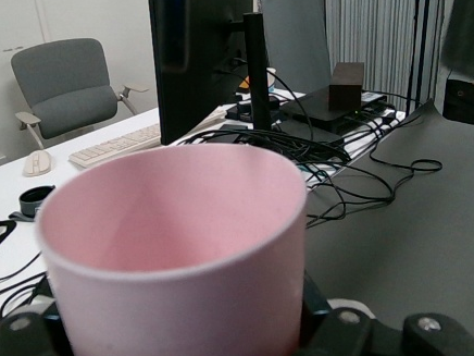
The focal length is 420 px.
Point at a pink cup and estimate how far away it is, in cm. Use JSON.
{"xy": [172, 246], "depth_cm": 14.3}
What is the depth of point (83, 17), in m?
2.29
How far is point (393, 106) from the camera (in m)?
1.14
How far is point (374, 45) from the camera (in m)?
2.34
